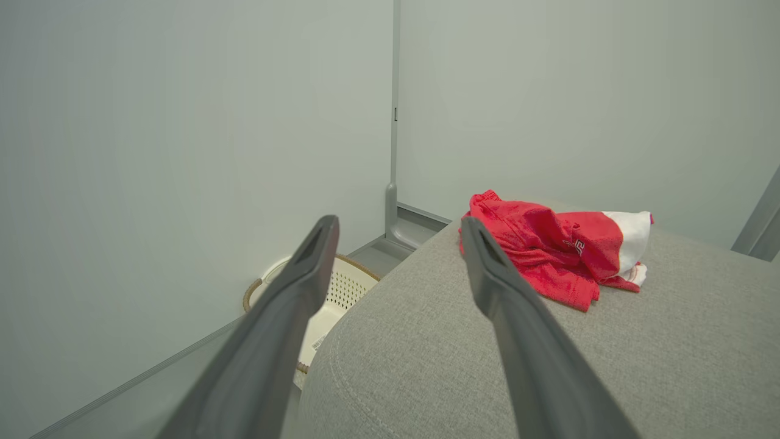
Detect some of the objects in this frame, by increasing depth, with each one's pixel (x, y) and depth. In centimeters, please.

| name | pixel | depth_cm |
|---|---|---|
| red and white shirt | [565, 257] | 33.0 |
| white laundry basket | [350, 280] | 69.9 |

